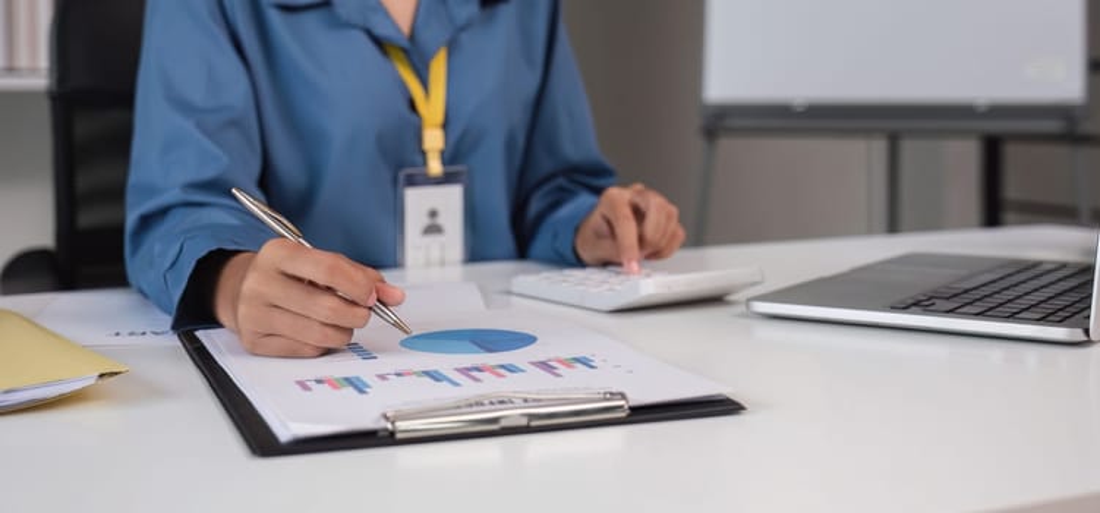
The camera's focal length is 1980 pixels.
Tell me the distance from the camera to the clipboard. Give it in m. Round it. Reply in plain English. The camera is separated from the clipboard by 0.9 m.
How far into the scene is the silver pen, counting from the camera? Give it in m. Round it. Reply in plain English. The depth at the silver pen is 1.1 m.
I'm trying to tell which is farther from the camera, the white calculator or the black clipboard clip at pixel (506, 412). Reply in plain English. Out of the white calculator and the black clipboard clip at pixel (506, 412), the one further from the camera is the white calculator.
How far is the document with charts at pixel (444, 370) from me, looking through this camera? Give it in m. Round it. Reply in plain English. The document with charts at pixel (444, 370) is at a depth of 1.0 m.
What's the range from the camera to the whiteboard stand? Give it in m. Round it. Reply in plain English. The camera sees the whiteboard stand at a depth of 2.8 m.
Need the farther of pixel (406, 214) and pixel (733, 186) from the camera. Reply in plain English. Between pixel (406, 214) and pixel (733, 186), the one lying at greater depth is pixel (733, 186).
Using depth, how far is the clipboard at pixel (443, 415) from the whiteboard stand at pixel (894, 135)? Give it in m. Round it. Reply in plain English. The segment joining the clipboard at pixel (443, 415) and the whiteboard stand at pixel (894, 135) has a length of 2.0 m.
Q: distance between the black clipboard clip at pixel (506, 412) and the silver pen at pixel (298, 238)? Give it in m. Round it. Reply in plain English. Between the black clipboard clip at pixel (506, 412) and the silver pen at pixel (298, 238), the distance is 0.2 m.
